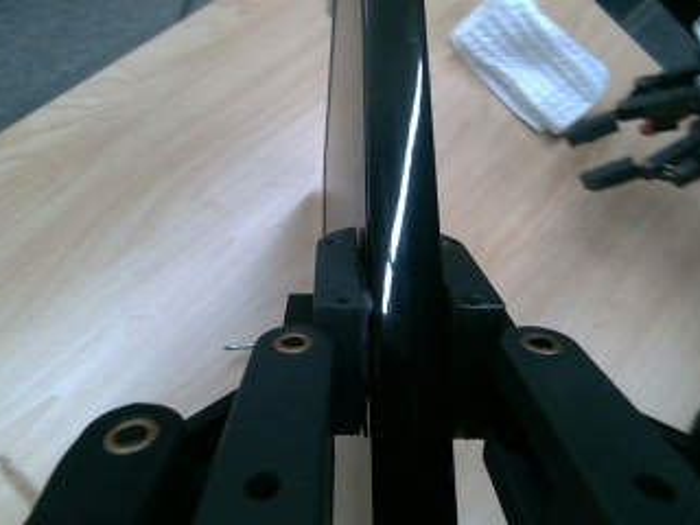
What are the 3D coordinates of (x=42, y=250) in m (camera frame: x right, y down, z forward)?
(-0.239, -0.009, 0.362)

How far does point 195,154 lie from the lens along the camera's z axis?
0.407 metres

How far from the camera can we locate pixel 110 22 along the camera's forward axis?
3.628ft

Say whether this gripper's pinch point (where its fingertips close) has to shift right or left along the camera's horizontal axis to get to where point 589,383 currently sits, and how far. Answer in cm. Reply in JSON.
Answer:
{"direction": "right", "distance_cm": 2.6}

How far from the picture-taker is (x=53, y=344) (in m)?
0.348

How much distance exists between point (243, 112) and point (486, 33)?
0.802ft

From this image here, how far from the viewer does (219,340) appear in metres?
0.376

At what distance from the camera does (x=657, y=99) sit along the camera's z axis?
0.376 m

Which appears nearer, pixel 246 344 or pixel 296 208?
pixel 246 344

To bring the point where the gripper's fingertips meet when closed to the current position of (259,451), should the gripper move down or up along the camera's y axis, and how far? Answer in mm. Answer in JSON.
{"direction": "down", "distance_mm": 20}

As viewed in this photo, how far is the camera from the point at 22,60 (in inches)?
40.87

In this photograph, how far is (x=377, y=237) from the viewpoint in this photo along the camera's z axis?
3.39 inches

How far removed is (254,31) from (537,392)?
18.31 inches

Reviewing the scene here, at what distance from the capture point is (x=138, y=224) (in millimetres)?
383

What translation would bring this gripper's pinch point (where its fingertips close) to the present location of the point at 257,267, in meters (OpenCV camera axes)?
(-0.085, 0.003, 0.284)

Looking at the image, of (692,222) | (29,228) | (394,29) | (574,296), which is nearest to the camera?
(394,29)

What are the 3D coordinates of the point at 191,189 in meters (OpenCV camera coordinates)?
(-0.135, -0.062, 0.399)

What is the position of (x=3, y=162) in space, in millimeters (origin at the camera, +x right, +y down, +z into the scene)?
(-277, -80, 370)

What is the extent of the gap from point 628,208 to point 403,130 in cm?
48.9

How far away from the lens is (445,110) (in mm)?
471

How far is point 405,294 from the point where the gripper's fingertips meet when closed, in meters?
0.029

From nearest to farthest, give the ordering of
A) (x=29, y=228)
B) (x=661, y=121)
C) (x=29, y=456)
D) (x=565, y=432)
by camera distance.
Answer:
(x=565, y=432) → (x=29, y=456) → (x=29, y=228) → (x=661, y=121)

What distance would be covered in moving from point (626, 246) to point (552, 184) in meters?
0.097

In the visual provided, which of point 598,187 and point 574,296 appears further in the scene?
point 574,296

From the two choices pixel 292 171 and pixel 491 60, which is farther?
pixel 491 60

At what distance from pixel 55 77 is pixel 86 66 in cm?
7.0

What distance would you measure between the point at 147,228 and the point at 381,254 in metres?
0.345
